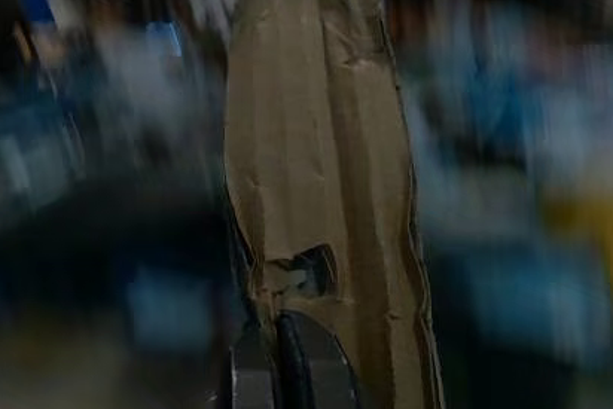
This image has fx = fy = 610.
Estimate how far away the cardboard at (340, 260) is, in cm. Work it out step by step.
True span: about 3.7 cm
Opposite edges: (249, 274), (420, 249)
Apparent span = sqrt((420 - 249)^2 + (274 - 249)^2) = 173 px
Depth = focal length * true span / apparent span = 610 * 3.7 / 173 = 13.0 cm
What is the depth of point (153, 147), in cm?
38.2
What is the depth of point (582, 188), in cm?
25.6
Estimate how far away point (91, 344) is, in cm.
32.7
